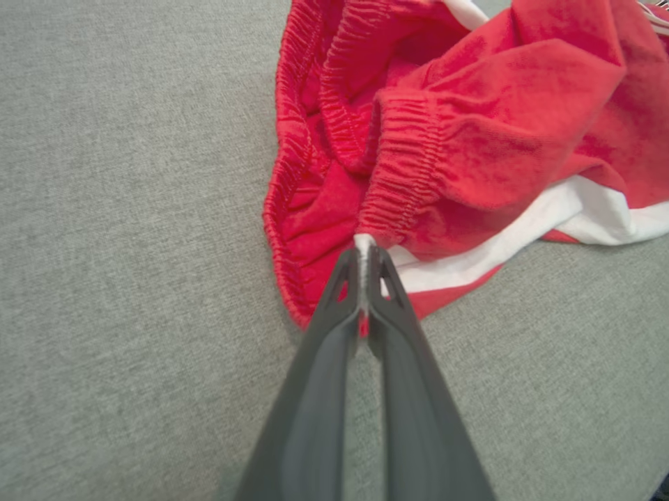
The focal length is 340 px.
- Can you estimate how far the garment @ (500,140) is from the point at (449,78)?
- 2.9 centimeters.
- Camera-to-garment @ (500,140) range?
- 9.7 centimeters.
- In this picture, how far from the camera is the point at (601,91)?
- 9.8 centimeters.
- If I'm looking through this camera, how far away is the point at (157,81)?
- 16.5 centimeters.
